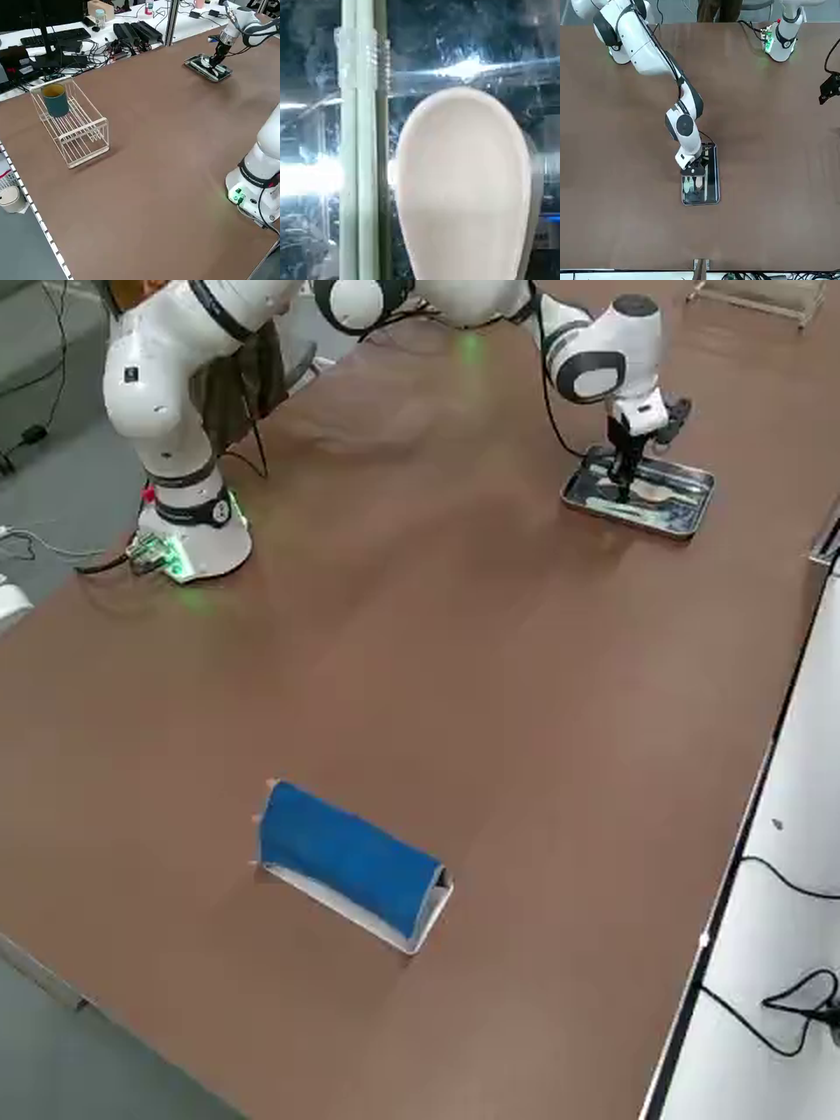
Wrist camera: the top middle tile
- For this image, is the camera closer to the surface at (382, 127) or not, when compared with the white spoon at (463, 186)? Yes or no?
- No
- Find the depth of the surface at (316, 0). In centimeters, please. Round it. Reply in plain English.
- Approximately 18 centimetres.
- what's the real distance the surface at (382, 127) to the white spoon at (463, 186)
In centimeters, please. Round it. Reply in plain English.
- Close to 4 centimetres.
